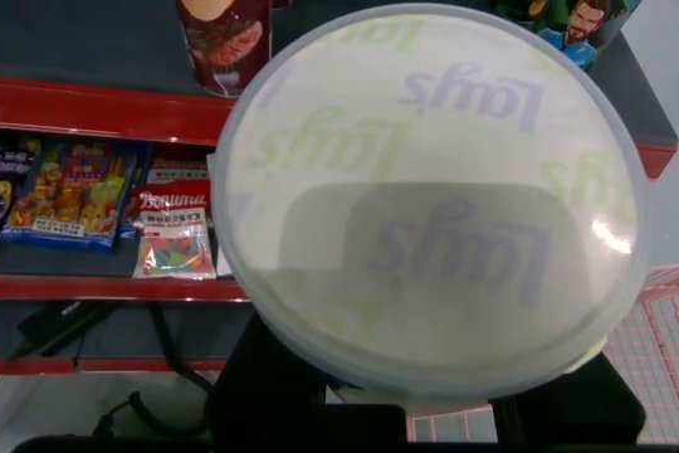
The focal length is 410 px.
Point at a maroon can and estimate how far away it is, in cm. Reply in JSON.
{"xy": [225, 24], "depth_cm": 27.5}
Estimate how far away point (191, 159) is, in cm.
77.6
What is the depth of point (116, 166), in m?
0.719
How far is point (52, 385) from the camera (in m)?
0.981
